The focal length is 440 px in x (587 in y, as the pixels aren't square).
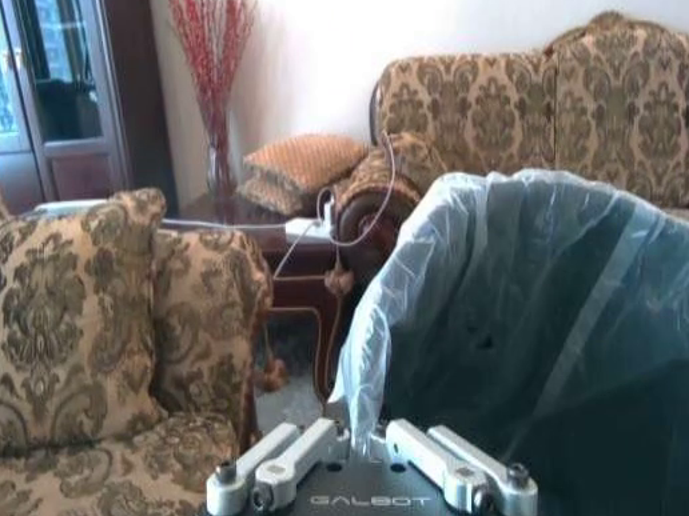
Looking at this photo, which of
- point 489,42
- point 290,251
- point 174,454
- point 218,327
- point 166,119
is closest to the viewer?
point 174,454

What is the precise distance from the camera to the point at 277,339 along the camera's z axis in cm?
162.3

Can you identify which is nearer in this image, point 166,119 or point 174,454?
point 174,454

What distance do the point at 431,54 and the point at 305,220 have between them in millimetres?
955

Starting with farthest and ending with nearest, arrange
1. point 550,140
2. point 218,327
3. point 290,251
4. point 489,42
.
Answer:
point 489,42 → point 550,140 → point 290,251 → point 218,327

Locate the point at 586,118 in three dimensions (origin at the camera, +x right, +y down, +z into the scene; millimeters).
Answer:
(985, -426, 1784)

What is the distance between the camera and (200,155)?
2.300 meters

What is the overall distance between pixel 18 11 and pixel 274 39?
1100mm

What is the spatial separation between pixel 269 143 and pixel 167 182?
54.6 centimetres

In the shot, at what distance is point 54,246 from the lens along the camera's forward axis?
2.874ft

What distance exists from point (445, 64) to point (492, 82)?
0.199 meters

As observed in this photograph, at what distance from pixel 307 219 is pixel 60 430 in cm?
95.7

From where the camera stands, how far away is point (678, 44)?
1740 mm

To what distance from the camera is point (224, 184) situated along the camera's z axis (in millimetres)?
2106

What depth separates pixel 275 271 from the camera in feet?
4.887

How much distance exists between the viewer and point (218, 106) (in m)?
2.057

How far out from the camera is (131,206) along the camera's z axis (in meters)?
0.918

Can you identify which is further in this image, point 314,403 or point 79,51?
point 79,51

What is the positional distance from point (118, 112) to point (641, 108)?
2177mm

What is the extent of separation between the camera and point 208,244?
38.40 inches

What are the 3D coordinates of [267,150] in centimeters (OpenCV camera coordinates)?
(-32.9, -34.8, 187.2)

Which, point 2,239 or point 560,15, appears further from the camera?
point 560,15

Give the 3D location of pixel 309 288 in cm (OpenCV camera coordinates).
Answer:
(-12.0, 8.0, 149.3)
